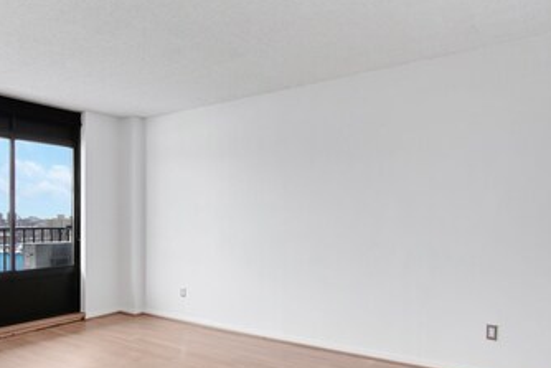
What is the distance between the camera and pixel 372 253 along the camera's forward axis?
3.83m

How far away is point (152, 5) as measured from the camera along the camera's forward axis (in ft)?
8.49

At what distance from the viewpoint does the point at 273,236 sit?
4399mm

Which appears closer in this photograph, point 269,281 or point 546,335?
point 546,335

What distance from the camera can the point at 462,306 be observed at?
3.41 metres

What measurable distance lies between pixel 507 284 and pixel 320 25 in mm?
2329

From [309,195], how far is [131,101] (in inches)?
90.7

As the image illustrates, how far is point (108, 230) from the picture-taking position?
524 cm

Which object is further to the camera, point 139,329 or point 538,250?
point 139,329

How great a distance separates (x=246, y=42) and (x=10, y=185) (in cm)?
305

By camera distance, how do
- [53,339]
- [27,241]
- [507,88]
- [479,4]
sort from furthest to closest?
1. [27,241]
2. [53,339]
3. [507,88]
4. [479,4]

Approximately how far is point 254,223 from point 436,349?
207 centimetres

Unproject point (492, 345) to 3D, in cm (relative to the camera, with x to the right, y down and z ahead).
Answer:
(161, 124, 330)

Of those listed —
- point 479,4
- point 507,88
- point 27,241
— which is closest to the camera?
point 479,4

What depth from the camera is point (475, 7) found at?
9.37 ft

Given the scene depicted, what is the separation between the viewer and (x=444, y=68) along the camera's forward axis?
365 centimetres

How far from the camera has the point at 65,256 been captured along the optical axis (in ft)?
16.4

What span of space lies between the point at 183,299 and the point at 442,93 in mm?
3564

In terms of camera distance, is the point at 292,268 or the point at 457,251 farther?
the point at 292,268

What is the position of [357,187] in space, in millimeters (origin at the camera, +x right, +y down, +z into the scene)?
(717, 47, 3954)

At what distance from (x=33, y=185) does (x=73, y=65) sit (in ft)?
6.39

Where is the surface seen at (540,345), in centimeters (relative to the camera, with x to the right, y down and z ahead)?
(186, 117, 315)

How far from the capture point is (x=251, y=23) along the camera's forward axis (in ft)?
9.55
